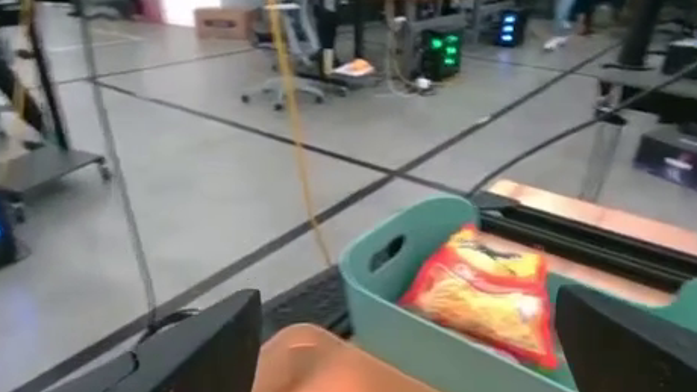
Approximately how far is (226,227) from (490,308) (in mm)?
1957

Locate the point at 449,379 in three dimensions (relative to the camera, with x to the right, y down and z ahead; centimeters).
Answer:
(6.6, 12.0, 31.4)

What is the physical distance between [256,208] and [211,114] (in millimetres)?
1587

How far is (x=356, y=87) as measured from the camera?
4.38 metres

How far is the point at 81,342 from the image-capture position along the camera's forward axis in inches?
61.89

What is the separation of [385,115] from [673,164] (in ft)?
6.25

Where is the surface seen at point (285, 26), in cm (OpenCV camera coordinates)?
(-47.7, -128.5, 378.7)

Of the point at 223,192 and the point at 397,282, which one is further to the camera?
the point at 223,192

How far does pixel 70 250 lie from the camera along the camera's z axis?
206.2cm

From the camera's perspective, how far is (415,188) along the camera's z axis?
8.670ft

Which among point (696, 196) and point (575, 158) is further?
point (575, 158)

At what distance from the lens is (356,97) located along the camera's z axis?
412.7 cm

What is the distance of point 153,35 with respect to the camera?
6.18 metres

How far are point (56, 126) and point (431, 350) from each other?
9.551ft

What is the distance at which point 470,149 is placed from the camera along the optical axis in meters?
3.14

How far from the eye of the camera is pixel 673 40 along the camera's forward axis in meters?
0.89

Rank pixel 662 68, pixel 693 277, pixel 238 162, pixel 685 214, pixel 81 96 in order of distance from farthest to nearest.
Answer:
pixel 81 96 → pixel 238 162 → pixel 685 214 → pixel 662 68 → pixel 693 277

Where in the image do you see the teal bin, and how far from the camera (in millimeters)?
(387, 248), 442 millimeters
